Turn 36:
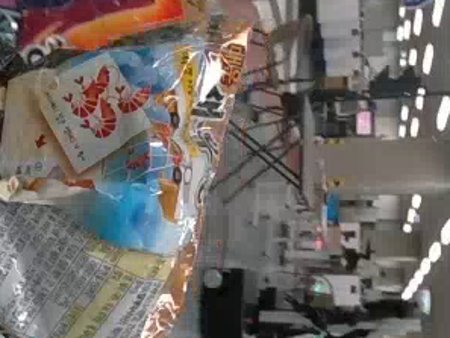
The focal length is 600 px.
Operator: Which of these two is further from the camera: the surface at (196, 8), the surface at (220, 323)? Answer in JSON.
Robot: {"answer": "surface at (220, 323)"}
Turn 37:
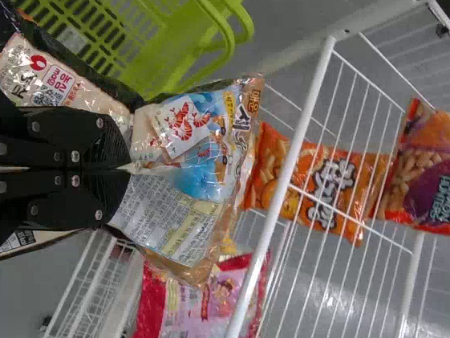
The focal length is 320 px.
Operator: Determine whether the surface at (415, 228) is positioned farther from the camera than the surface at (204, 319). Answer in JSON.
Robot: {"answer": false}
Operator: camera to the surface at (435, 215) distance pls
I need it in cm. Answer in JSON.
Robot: {"answer_cm": 35}
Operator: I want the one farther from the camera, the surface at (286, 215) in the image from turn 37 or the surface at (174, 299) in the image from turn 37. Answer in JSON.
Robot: {"answer": "surface at (286, 215) in the image from turn 37"}
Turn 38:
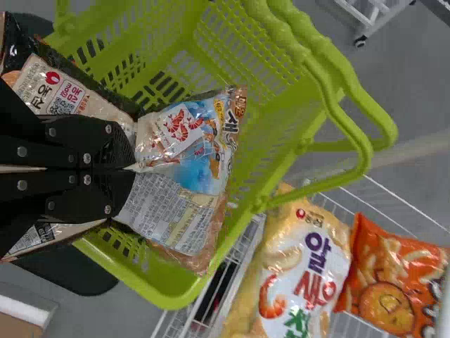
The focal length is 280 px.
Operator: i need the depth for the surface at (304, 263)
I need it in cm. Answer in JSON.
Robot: {"answer_cm": 39}
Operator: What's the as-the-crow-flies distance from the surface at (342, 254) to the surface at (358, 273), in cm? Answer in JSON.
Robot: {"answer_cm": 4}
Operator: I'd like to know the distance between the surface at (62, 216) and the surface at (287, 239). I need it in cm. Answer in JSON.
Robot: {"answer_cm": 33}
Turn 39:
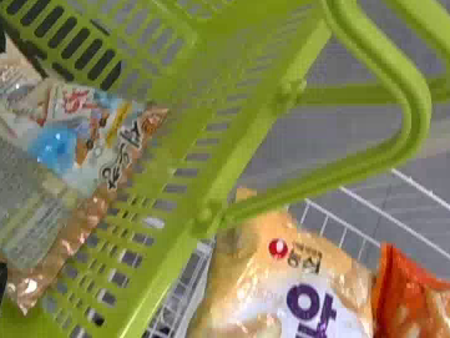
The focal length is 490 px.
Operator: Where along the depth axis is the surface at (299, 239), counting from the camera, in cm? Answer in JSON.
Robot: {"answer_cm": 39}
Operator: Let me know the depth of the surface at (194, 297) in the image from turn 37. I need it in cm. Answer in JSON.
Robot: {"answer_cm": 49}
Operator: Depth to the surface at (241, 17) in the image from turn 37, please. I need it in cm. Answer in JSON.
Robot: {"answer_cm": 27}
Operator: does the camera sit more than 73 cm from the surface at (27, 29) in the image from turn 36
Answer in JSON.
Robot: {"answer": false}
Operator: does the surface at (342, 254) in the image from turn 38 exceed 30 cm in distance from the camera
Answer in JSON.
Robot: {"answer": true}
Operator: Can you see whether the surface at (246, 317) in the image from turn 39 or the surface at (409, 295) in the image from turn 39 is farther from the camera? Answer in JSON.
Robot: {"answer": "surface at (409, 295) in the image from turn 39"}
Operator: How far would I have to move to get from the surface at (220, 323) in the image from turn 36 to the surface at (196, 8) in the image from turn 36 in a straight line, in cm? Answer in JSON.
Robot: {"answer_cm": 380}
